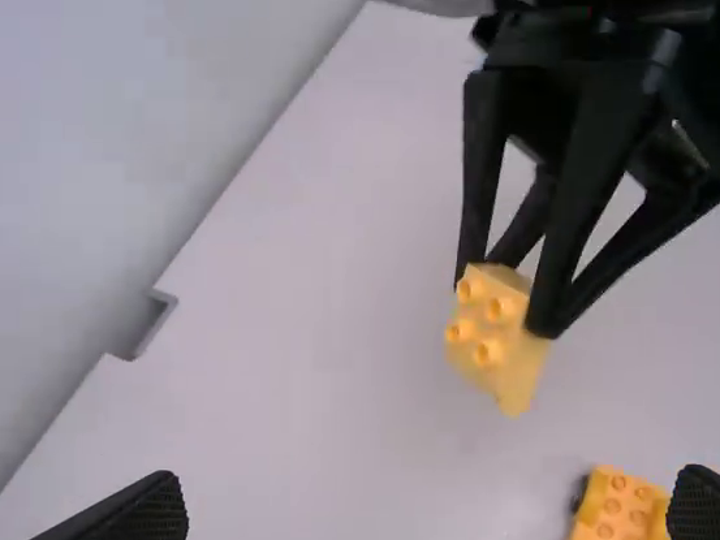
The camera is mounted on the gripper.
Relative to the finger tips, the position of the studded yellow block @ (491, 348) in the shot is higher.
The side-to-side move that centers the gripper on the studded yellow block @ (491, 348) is 2.1 cm right.
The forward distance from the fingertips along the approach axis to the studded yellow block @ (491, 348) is 7.6 cm.
